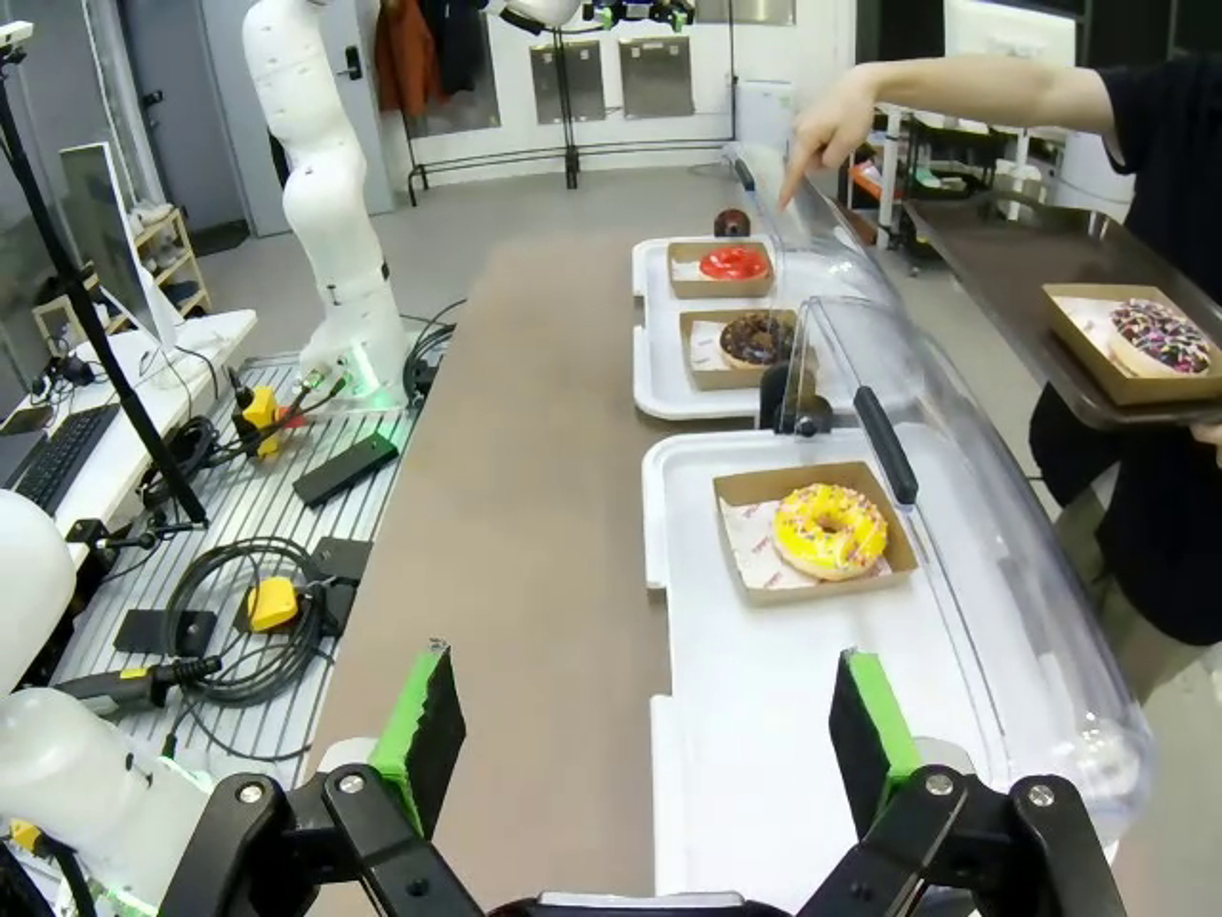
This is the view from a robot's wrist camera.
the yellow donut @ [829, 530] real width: 4 inches
